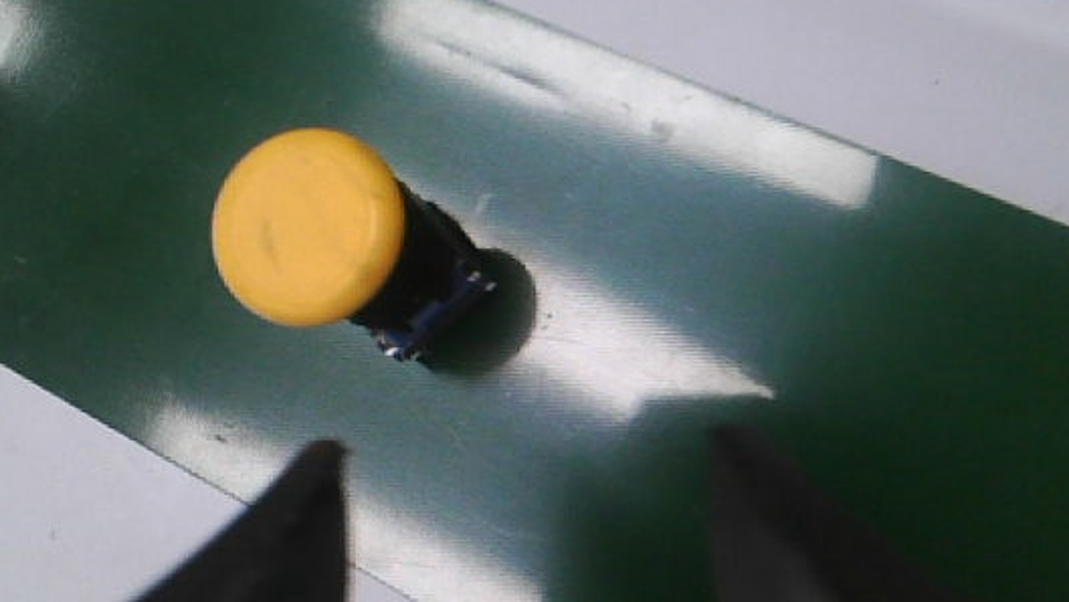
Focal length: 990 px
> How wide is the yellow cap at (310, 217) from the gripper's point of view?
3.3 cm
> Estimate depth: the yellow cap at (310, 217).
16.6 cm
